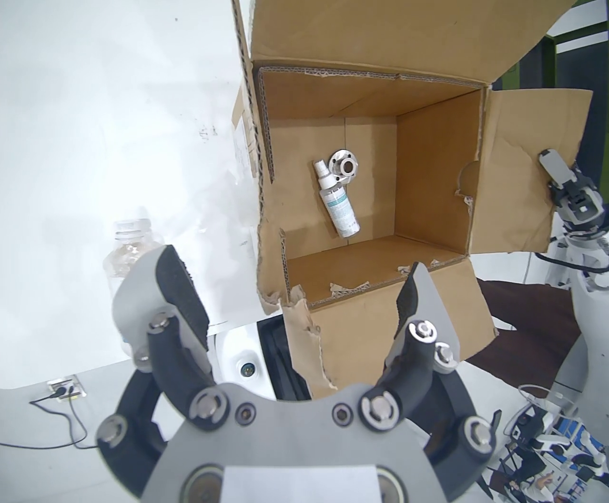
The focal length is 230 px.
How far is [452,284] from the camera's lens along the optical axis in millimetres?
328

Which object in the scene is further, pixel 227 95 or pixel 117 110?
pixel 227 95

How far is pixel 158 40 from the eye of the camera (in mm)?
261

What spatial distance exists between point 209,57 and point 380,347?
1.432 ft

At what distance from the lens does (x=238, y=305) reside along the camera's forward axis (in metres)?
0.39

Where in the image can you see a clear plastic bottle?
(123, 247)

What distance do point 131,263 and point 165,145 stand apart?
0.533 ft

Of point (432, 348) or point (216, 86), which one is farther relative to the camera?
point (216, 86)

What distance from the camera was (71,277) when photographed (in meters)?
0.28

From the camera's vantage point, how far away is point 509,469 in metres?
3.06

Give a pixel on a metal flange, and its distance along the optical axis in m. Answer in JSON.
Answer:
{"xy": [344, 165], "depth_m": 0.358}

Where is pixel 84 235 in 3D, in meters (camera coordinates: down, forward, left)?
(-0.021, 0.278, 0.292)

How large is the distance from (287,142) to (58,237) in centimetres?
33.5

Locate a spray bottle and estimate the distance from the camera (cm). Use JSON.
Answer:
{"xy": [336, 201], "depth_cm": 35.3}

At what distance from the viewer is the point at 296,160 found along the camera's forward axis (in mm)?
346

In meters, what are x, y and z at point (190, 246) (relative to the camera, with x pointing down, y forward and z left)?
(-0.008, 0.338, 0.174)

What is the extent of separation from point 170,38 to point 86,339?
1.416 feet

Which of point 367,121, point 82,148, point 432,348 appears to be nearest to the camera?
point 432,348

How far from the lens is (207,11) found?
0.27 m

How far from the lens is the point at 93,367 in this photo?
0.32m
